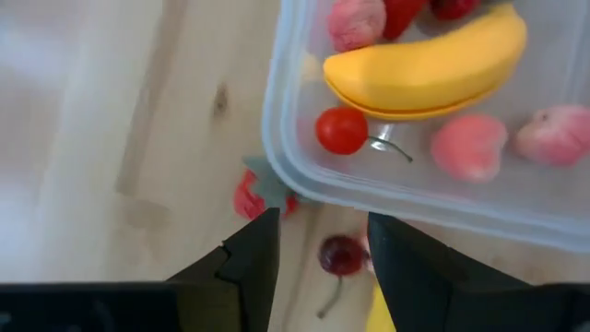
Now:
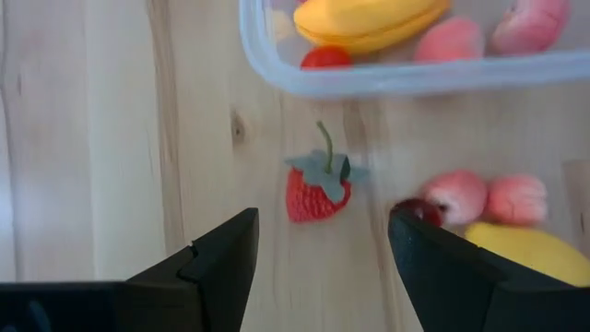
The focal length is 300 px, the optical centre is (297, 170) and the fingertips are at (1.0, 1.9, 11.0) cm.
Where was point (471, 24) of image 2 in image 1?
[498, 125]
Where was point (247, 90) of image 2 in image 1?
[243, 72]
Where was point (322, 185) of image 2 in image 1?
[265, 198]
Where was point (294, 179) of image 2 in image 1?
[246, 182]
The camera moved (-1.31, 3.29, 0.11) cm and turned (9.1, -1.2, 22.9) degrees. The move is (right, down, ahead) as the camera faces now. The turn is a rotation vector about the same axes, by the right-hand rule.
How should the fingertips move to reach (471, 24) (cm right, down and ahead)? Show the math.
In image 1: (498, 125)
Lens distortion: small
Without the rotation = (498, 125) rotated by (-9.1, 1.2, -22.9) degrees = (477, 97)
Disparity in y = 97 − 24 = 73 px
Pixels from centre = 97 − 170 = -73 px
Depth = (focal length × move down − pixels from centre × move ahead) ÷ disparity = (300 × 3.29 − (-73) × 0.11) ÷ 73 = (987 − (-8.03)) ÷ 73 = 995.03 ÷ 73 = 13.6 cm
Right of the camera = (x − centre x) × depth ÷ focal length = (471 − 297) × 13.6 ÷ 300 = 7.9 cm
Down from the camera = (y − centre y) × depth ÷ focal length = (24 − 170) × 13.6 ÷ 300 = -6.6 cm
Offset = (right, down, depth) − fingertips = (7.9, -6.6, 13.6) − (1.0, 1.9, 11.0) = (6.9, -8.5, 2.6) cm
Between the fingers? no
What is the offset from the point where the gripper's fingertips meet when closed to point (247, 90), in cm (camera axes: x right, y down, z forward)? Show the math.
In image 1: (243, 72)
Lens distortion: small
Without the rotation = (243, 72) rotated by (-9.1, 1.2, -22.9) degrees = (227, 148)
Disparity in y = 148 − 90 = 58 px
Pixels from centre = 148 − 170 = -22 px
Depth = (focal length × move down − pixels from centre × move ahead) ÷ disparity = (300 × 3.29 − (-22) × 0.11) ÷ 58 = (987 − (-2.42)) ÷ 58 = 989.42 ÷ 58 = 17.1 cm
Right of the camera = (x − centre x) × depth ÷ focal length = (247 − 297) × 17.1 ÷ 300 = -2.9 cm
Down from the camera = (y − centre y) × depth ÷ focal length = (90 − 170) × 17.1 ÷ 300 = -4.6 cm
Offset = (right, down, depth) − fingertips = (-2.9, -4.6, 17.1) − (1.0, 1.9, 11.0) = (-3.9, -6.5, 6.1) cm
Between the fingers? no
